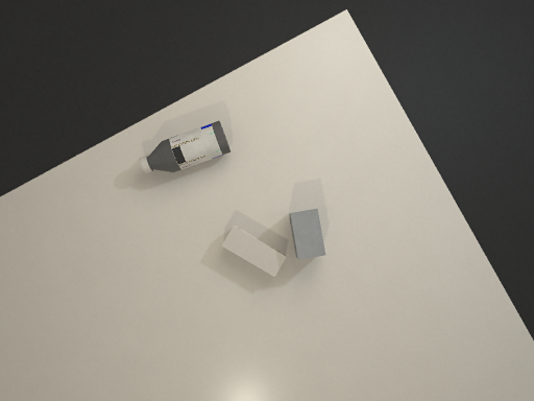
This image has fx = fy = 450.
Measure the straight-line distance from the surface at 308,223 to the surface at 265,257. 9.8 centimetres
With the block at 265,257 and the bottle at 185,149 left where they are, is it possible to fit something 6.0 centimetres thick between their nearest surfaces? yes
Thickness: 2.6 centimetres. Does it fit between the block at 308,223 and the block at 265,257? no
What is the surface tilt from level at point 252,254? 0 deg
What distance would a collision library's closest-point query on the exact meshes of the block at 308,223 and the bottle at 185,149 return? 15.2 centimetres
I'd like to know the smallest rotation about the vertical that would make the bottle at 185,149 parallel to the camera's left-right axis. 20 deg
